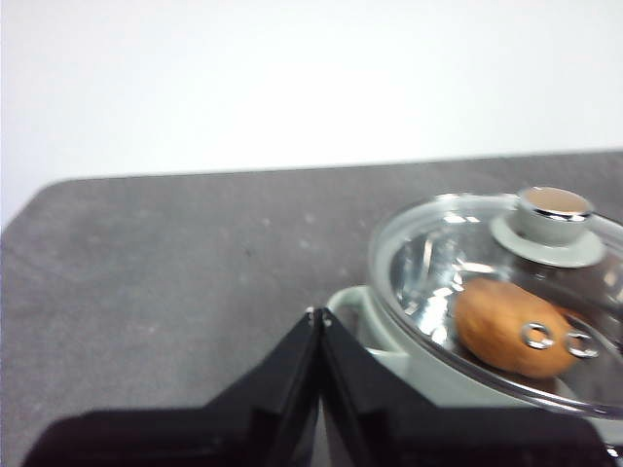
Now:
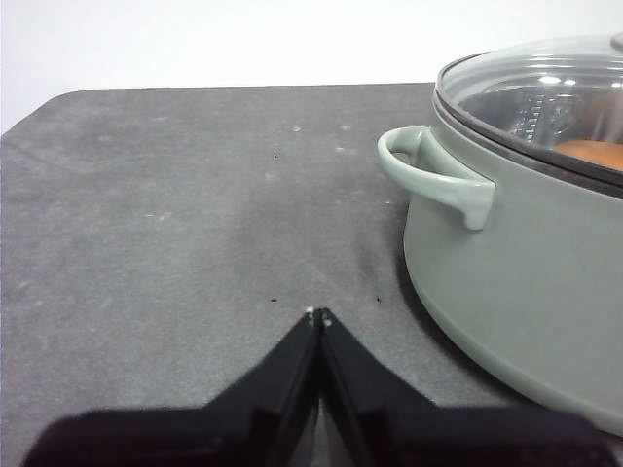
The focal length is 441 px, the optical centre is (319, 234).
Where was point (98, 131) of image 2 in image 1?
[87, 231]
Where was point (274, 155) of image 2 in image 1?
[248, 253]
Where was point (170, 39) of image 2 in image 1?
[150, 134]
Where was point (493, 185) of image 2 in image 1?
[407, 355]
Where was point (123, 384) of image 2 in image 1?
out of view
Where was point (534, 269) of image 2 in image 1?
hidden
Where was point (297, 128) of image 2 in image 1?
[267, 221]
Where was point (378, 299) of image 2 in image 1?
hidden
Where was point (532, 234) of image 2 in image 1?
[434, 393]
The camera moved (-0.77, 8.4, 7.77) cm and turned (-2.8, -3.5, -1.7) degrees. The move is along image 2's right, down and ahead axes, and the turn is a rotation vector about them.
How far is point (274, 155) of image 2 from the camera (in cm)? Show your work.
Match in image 1: (248, 253)
Lens distortion: small
With the camera's turn undone = (248, 253) rotated by (2.8, 3.5, 1.7) degrees = (275, 230)
Disparity in y = 230 − 155 = 75 px
Pixels from centre = 230 − 234 = -4 px
Depth = (focal length × move down − pixels from centre × move ahead) / disparity = (441 × 8.4 − (-4) × 7.77) / 75 = (3704.4 − (-31.08)) / 75 = 3735.48 / 75 = 49.8 cm
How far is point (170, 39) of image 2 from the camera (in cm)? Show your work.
Match in image 1: (150, 134)
Lens distortion: small
With the camera's turn undone = (150, 134) rotated by (2.8, 3.5, 1.7) degrees = (182, 109)
Disparity in y = 109 − 39 = 70 px
Pixels from centre = 109 − 234 = -125 px
Depth = (focal length × move down − pixels from centre × move ahead) / disparity = (441 × 8.4 − (-125) × 7.77) / 70 = (3704.4 − (-971.25)) / 70 = 4675.65 / 70 = 66.8 cm
